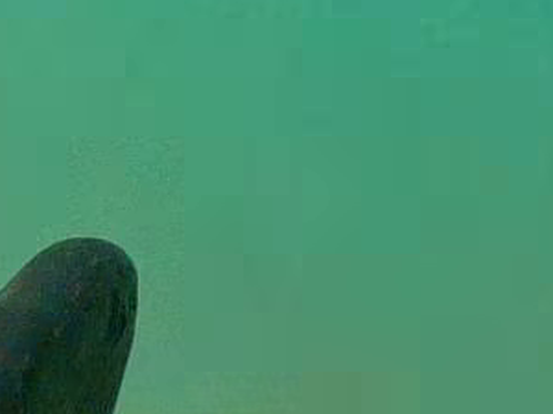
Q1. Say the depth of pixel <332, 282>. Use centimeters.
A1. 20.6cm.

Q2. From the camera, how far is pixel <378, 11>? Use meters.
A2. 0.173m.

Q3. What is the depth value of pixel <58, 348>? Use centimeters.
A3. 7.5cm.

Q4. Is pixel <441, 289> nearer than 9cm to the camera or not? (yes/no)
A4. No.

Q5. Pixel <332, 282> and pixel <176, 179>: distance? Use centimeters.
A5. 5.4cm.

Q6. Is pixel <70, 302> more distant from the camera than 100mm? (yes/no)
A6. No.

